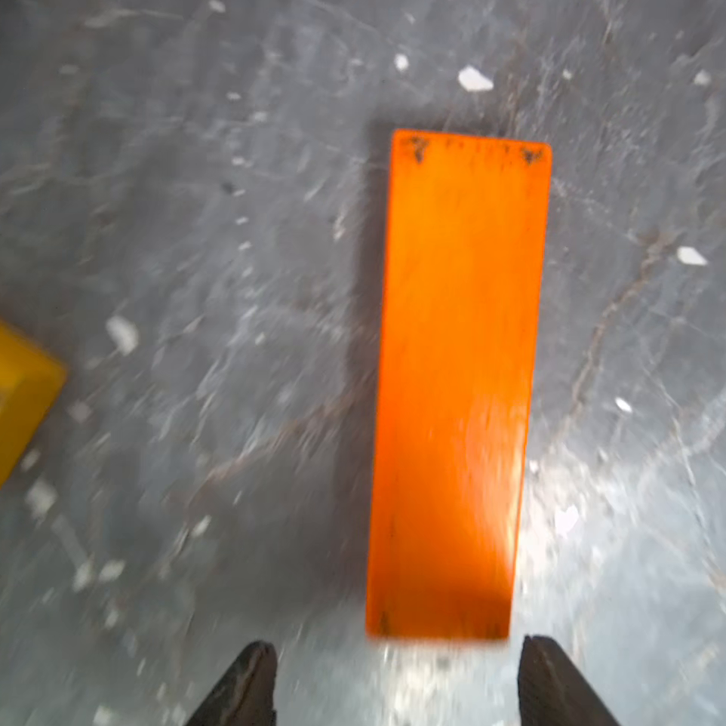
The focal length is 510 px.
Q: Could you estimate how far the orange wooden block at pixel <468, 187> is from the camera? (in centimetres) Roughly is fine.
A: 8 centimetres.
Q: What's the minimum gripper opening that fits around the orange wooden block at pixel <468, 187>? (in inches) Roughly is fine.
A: 1 inch.
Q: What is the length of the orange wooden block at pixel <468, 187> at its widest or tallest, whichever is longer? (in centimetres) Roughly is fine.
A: 8 centimetres.
